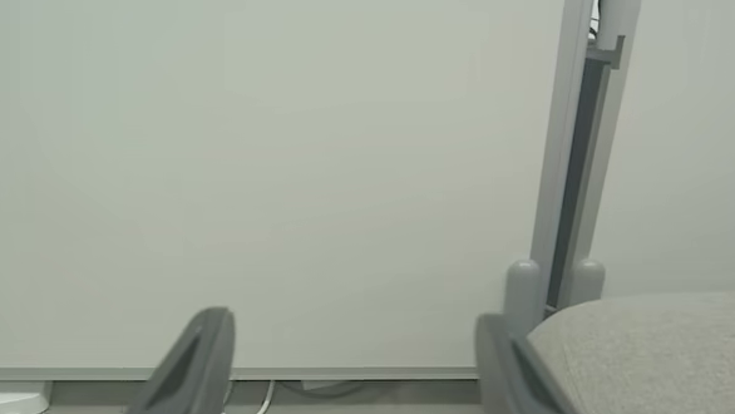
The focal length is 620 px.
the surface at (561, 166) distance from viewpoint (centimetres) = 72.2
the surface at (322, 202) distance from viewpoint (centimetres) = 73.3
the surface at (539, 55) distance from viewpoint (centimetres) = 67.8
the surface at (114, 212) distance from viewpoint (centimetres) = 73.7
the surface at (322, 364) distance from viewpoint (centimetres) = 81.4
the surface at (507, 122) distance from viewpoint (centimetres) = 70.3
